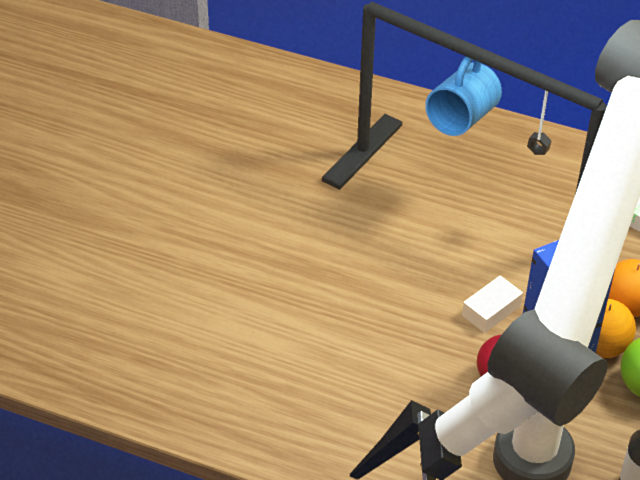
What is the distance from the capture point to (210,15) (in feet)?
12.207

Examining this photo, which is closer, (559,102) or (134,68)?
(134,68)

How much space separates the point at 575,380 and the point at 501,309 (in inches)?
24.81

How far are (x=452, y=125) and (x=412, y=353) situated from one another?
0.299m

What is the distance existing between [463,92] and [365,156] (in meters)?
0.249

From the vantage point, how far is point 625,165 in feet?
4.343

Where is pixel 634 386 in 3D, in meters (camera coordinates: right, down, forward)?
(0.372, 0.173, 1.779)

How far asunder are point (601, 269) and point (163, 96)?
1.026 metres

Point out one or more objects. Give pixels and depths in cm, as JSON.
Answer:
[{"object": "nut", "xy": [536, 147], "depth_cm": 190.5}, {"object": "mug", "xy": [473, 92], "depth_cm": 188.0}]

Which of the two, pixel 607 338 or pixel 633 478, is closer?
pixel 633 478

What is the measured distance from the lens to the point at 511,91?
3.539 m

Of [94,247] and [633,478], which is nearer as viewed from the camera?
[633,478]

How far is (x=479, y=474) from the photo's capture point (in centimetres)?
173.1

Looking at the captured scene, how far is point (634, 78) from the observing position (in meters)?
1.355

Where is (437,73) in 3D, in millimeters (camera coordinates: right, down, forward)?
(280, -397, 3580)

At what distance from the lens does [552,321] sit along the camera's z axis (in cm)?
127.8

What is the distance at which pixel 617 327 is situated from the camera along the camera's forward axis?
1807 mm

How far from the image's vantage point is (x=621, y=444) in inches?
69.43
